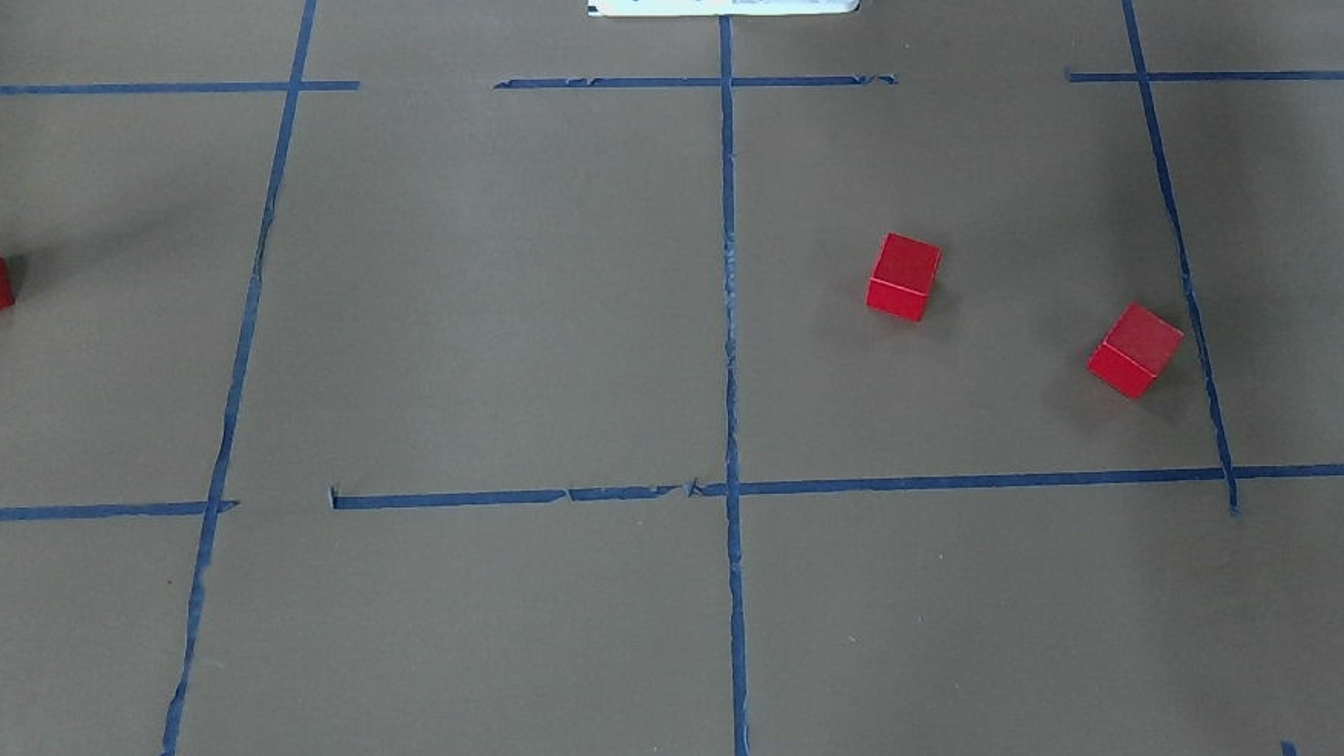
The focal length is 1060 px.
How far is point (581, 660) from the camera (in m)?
0.779
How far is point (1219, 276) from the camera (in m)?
0.935
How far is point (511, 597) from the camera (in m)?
0.792
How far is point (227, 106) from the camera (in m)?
0.963
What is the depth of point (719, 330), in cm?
88.8
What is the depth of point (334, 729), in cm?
75.3
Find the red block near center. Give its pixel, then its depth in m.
(903, 278), 0.862 m
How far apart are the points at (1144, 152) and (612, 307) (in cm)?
50.8
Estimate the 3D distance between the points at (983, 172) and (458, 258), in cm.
47.3
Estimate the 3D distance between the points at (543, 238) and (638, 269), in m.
0.089
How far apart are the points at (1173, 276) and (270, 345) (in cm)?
76.8
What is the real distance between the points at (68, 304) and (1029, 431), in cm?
80.1
